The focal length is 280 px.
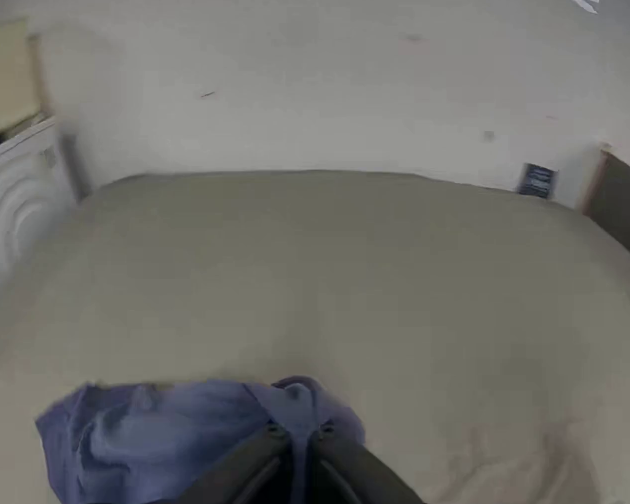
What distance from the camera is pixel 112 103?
79.4cm

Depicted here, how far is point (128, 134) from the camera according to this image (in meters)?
0.872

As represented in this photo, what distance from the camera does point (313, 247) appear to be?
54.3 centimetres

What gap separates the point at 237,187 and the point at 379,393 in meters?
0.680

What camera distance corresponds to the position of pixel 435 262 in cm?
52.0

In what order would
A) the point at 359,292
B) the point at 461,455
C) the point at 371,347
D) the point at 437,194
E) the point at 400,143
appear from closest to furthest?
the point at 461,455 < the point at 371,347 < the point at 359,292 < the point at 437,194 < the point at 400,143

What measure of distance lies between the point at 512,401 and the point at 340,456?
0.367 metres

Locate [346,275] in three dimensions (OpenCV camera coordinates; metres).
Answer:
(0.053, 0.039, 0.479)

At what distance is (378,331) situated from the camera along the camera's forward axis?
382 millimetres

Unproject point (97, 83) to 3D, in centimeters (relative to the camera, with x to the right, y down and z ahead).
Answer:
(-78.4, -67.2, 73.8)

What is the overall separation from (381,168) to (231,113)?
542mm

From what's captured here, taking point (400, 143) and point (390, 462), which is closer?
point (390, 462)

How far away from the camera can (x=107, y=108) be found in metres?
0.803

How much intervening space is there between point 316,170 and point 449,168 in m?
0.484

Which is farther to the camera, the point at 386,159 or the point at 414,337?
the point at 386,159

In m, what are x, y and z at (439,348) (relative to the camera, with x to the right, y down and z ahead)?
(0.178, 0.131, 0.360)

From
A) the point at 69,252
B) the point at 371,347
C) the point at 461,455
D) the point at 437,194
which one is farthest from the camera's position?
the point at 437,194

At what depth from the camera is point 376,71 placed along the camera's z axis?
0.778 meters

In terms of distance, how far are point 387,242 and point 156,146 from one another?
0.892m

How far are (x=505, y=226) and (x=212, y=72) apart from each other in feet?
3.260

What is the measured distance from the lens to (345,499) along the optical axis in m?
0.055

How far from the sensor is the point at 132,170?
37.60 inches

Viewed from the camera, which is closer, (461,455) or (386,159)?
(461,455)
